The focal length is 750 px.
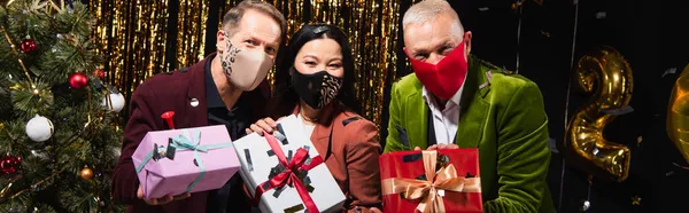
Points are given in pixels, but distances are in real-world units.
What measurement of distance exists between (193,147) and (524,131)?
4.38 ft

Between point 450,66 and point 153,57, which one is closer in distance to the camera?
point 450,66

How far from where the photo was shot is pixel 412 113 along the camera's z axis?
329 centimetres

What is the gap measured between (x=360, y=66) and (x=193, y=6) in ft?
3.65

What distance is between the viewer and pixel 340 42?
337 centimetres

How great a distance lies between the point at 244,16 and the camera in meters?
3.39

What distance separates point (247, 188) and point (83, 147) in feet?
3.60

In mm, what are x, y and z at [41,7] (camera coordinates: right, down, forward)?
(-1544, -507, 3807)

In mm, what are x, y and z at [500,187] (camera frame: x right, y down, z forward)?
(662, 344, 3172)

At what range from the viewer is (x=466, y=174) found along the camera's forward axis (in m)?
2.86

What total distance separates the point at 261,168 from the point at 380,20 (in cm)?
200

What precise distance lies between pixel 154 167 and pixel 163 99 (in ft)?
1.77

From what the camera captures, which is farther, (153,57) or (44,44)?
(153,57)

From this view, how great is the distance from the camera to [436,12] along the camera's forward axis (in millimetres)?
3080

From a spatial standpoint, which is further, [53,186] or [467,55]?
[53,186]

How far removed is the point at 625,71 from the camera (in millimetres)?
4188

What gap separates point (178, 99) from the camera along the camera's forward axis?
3.29 m

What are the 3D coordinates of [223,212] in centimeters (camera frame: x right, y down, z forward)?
(-55, 48, 337)

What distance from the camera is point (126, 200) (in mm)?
3160

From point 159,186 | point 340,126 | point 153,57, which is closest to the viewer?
point 159,186

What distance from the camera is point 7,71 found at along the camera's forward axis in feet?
12.1

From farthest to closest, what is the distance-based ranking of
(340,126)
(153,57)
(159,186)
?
(153,57) > (340,126) > (159,186)

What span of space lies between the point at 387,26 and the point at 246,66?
1717 millimetres
